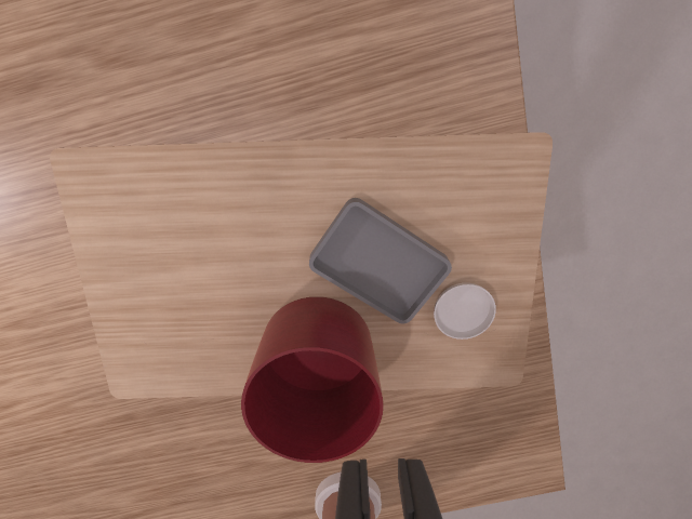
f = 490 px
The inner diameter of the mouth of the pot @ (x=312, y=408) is 13.2 centimeters.
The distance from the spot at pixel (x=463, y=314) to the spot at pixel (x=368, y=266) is 12.7 centimeters.
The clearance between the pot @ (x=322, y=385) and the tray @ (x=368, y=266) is 1.9 centimeters.
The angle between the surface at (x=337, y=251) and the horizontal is 0 deg.
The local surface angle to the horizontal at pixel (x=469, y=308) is 0 deg.
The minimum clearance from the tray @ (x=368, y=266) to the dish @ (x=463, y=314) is 1.2 centimeters.
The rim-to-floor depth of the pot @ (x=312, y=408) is 10.9 centimeters.
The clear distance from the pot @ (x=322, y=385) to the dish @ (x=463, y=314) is 7.6 centimeters.
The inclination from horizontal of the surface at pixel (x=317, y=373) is 0 deg.
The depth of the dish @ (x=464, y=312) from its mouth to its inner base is 1.0 centimeters.
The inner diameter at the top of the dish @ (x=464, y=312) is 6.7 centimeters.
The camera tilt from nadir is 22 deg.
